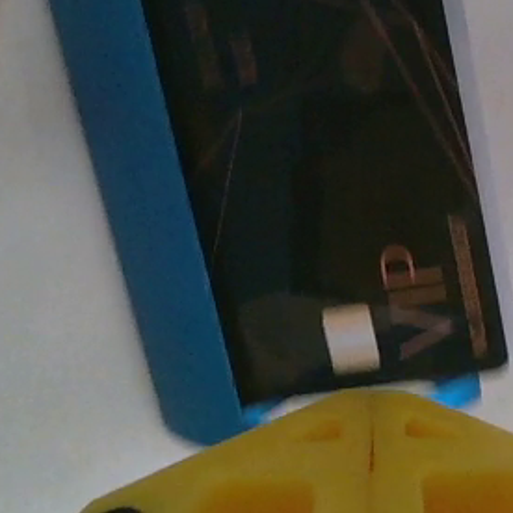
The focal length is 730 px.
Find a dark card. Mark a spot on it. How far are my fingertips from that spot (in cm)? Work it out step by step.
Where the fingertips would meet: pixel (373, 427), depth ≈ 9.4 cm
Dark card: pixel (296, 21), depth ≈ 11.9 cm
Forward = object depth - fingertip depth = 11.9 - 9.4 = 2.5 cm
Right of the fingertips ≈ -1.2 cm
Down from the fingertips ≈ -5.7 cm
Distance = √(forward² + right² + down²) = √(2.5² + (-1.2)² + (-5.7)²) = 6.3 cm
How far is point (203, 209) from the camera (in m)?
0.124
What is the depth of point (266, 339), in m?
0.127
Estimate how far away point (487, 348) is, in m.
0.127
